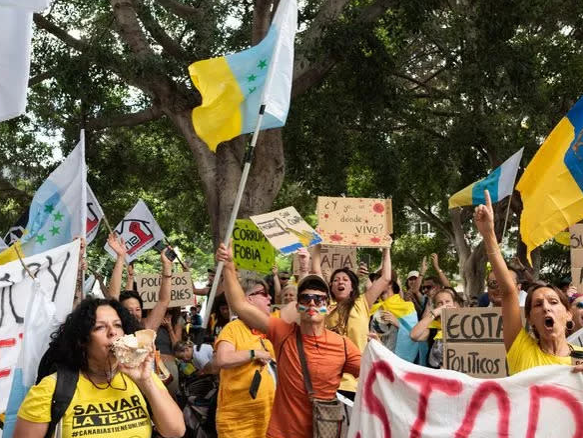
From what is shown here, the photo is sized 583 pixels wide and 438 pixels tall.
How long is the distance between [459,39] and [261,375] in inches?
341

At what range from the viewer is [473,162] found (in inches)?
691

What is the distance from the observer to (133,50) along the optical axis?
1256cm

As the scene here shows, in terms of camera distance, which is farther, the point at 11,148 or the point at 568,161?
the point at 11,148

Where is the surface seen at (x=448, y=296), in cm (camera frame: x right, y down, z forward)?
(128, 63, 736)

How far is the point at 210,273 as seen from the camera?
40.4ft

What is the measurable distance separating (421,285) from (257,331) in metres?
6.79

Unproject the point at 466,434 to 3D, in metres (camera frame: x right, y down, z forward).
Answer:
(0.68, 0.84, 3.53)

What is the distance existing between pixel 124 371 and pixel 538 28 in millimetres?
16941

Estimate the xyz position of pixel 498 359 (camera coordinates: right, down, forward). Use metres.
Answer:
(1.32, 0.89, 5.80)

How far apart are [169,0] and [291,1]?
7.53 m

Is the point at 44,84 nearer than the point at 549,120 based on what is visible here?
No

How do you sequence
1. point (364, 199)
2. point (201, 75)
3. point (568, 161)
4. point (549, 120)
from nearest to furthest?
point (568, 161)
point (201, 75)
point (364, 199)
point (549, 120)

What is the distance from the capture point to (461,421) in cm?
357

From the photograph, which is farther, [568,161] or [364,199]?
[364,199]

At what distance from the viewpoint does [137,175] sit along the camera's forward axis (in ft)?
65.6

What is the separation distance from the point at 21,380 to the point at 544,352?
2.22 metres

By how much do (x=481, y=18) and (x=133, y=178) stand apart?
410 inches

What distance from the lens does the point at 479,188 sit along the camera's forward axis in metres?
10.5

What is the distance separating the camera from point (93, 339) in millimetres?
3505

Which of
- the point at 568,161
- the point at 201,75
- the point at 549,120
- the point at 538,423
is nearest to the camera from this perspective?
the point at 538,423

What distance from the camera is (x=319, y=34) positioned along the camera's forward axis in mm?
12421

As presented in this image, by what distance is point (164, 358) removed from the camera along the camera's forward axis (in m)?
7.61
